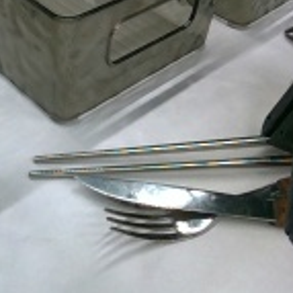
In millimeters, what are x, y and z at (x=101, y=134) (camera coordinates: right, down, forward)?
(-29, -8, 276)

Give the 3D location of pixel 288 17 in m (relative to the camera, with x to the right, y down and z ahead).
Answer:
(0.122, -0.113, 0.403)

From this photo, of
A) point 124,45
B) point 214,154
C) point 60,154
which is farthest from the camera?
point 124,45

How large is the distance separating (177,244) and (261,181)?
2.74 inches

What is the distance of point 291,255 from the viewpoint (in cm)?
23.7

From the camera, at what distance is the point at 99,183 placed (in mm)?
241

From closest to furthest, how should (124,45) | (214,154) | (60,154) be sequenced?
(60,154)
(214,154)
(124,45)

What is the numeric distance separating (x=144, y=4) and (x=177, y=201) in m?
0.115

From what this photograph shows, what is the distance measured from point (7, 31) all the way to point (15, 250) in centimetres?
13.5

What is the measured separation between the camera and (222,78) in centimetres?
33.1

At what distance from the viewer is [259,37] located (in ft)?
1.232

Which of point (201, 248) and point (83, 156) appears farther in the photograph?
point (83, 156)

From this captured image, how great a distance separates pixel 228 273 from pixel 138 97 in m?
0.133

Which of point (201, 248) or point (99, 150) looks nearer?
point (201, 248)

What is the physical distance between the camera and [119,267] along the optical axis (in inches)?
8.55

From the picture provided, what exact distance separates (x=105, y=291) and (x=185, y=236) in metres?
0.052

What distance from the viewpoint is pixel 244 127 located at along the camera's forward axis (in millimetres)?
298

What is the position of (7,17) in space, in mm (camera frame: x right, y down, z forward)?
(-84, -78, 257)

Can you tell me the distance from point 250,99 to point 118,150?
0.359 feet

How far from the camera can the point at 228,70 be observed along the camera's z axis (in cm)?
33.9

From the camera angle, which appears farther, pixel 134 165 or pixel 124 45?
pixel 124 45

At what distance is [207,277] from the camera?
8.70 inches

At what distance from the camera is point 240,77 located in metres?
0.336
